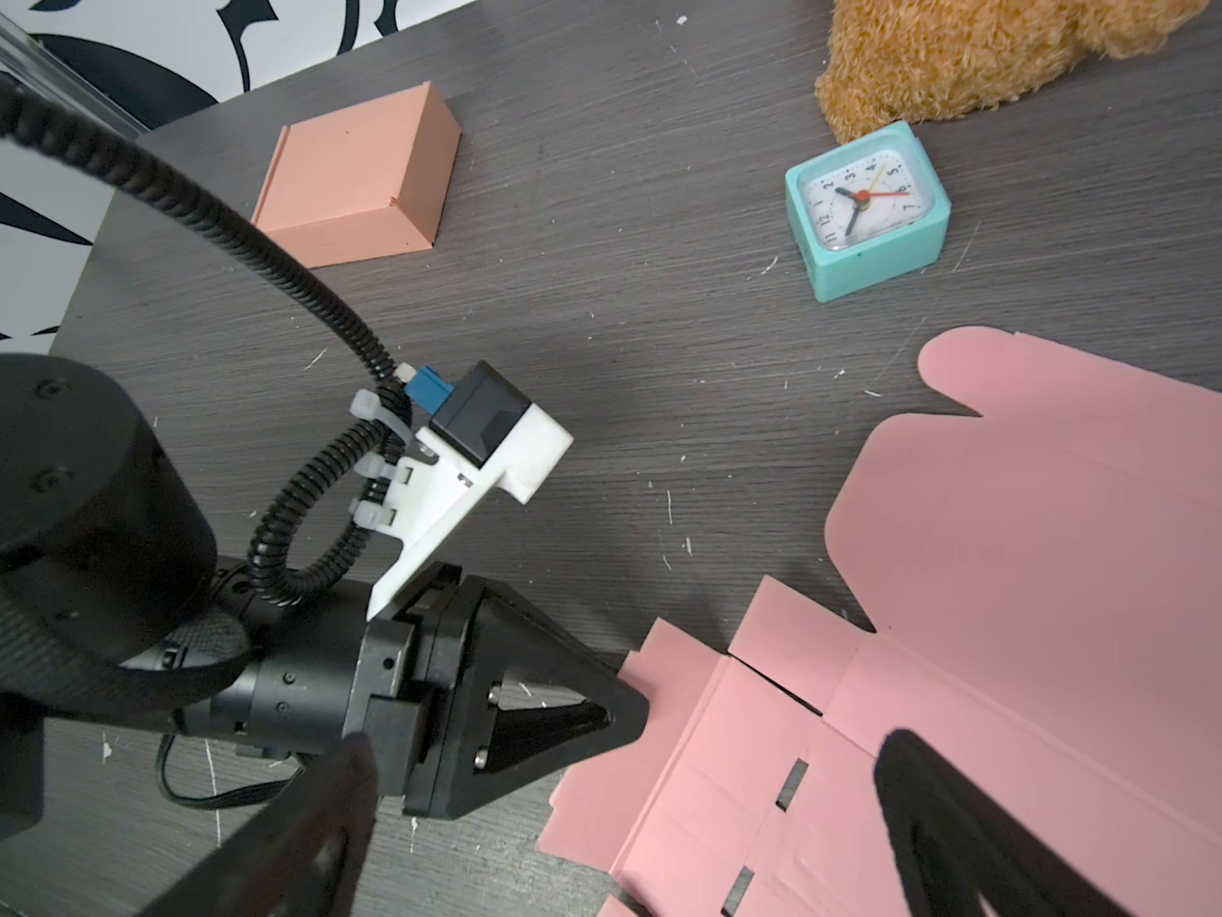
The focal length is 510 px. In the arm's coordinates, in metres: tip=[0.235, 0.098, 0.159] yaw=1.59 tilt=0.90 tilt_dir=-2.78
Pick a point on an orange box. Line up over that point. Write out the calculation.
Orange box: at (350, 202)
Where the gripper would land: (758, 706)
Gap right in the picture ≈ -0.247 m
Gap up in the picture ≈ 0.310 m
Picture right, in the arm's axes = (cos(yaw), sin(yaw)) = (cos(1.59), sin(1.59)) = (-0.019, 1.000)
Picture up, in the arm's axes = (-sin(yaw), cos(yaw)) = (-1.000, -0.019)
Move = gap right · picture right + gap up · picture up = -0.247 · (-0.019, 1.000) + 0.310 · (-1.000, -0.019) = (-0.305, -0.253) m
Goal = tip + move = (0.235, 0.098) + (-0.305, -0.253) = (-0.070, -0.155) m
Length of the move = √((-0.305)² + (-0.253)²) = 0.396 m
Already lined up (within 0.02 m)? 0.396 ≥ 0.02, so no
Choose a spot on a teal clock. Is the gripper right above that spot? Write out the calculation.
Teal clock: at (864, 199)
Where the gripper would land: (758, 706)
Gap right in the picture ≈ 0.076 m
Gap up in the picture ≈ 0.207 m
Picture right, in the arm's axes = (cos(yaw), sin(yaw)) = (cos(1.59), sin(1.59)) = (-0.019, 1.000)
Picture up, in the arm's axes = (-sin(yaw), cos(yaw)) = (-1.000, -0.019)
Move = gap right · picture right + gap up · picture up = 0.076 · (-0.019, 1.000) + 0.207 · (-1.000, -0.019) = (-0.208, 0.072) m
Goal = tip + move = (0.235, 0.098) + (-0.208, 0.072) = (0.027, 0.170) m
Length of the move = √((-0.208)² + 0.072²) = 0.220 m
Lined up (within 0.02 m)? 0.220 ≥ 0.02, so no
